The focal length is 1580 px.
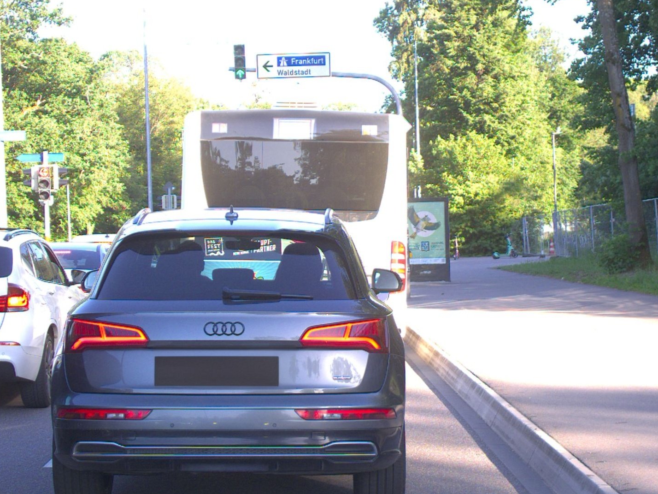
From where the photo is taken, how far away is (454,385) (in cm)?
1574

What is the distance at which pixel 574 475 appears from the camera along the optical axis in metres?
9.27

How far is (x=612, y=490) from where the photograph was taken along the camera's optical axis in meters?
8.42

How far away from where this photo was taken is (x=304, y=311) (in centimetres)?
777

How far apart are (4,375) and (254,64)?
24436 millimetres

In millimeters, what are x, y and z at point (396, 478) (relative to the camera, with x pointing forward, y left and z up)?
(8062, -347, -1173)

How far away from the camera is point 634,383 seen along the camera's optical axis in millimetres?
13675

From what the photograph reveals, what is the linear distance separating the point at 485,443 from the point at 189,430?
437cm

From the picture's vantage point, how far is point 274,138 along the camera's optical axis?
17.2m

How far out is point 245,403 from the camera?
7.68 meters

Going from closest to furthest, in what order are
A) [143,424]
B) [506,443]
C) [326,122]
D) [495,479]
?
[143,424] → [495,479] → [506,443] → [326,122]

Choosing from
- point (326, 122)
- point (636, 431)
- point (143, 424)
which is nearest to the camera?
point (143, 424)

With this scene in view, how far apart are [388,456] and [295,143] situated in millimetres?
9740

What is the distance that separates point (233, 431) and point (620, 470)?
2557mm

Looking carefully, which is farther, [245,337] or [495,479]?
[495,479]

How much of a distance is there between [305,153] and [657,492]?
949 centimetres

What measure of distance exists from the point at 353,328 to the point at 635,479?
6.56 feet

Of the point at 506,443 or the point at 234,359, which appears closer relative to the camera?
the point at 234,359

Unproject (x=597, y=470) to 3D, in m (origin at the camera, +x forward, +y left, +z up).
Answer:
(9.14, -1.55, -1.28)

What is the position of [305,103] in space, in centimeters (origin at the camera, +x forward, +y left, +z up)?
(1763, 26, 160)

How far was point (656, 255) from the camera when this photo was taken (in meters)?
38.8

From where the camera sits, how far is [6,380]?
12974 millimetres

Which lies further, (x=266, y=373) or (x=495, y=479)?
(x=495, y=479)
